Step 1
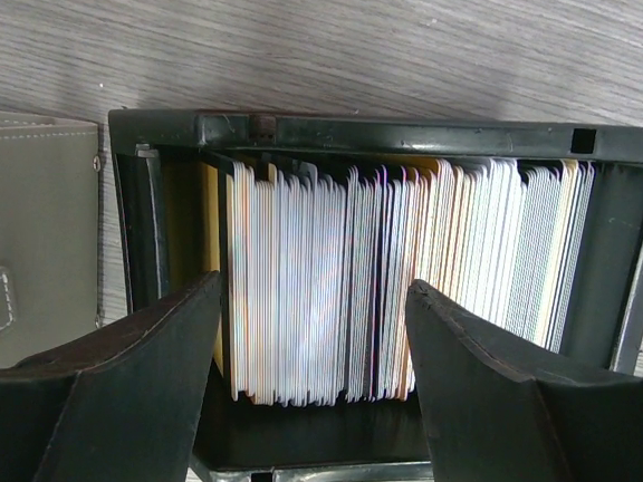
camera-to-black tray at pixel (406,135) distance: 117 mm
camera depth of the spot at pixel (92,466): 70 mm
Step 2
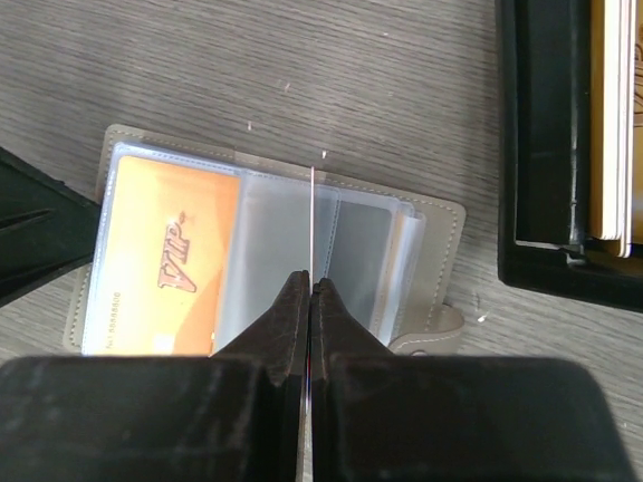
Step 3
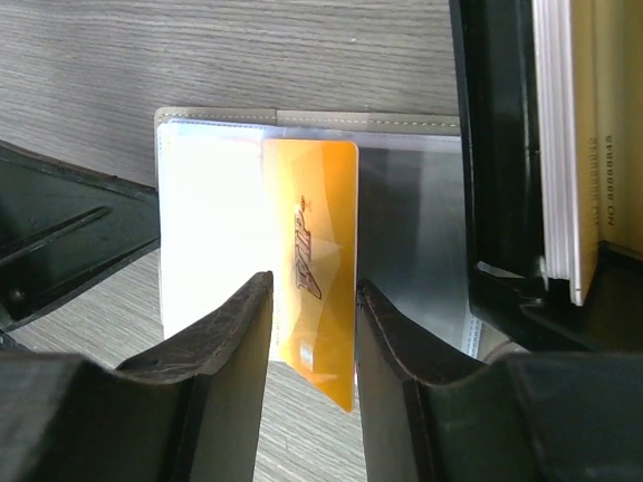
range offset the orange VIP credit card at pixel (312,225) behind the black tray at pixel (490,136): 36 mm
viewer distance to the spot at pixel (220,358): 79 mm
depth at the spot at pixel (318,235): 140 mm
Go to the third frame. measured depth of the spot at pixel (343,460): 195 mm
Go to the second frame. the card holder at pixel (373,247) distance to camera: 177 mm
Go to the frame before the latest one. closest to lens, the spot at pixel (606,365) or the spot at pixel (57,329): the spot at pixel (606,365)
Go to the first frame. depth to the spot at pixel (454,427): 97 mm
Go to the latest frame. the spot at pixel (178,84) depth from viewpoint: 192 mm
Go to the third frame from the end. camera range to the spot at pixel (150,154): 116 mm
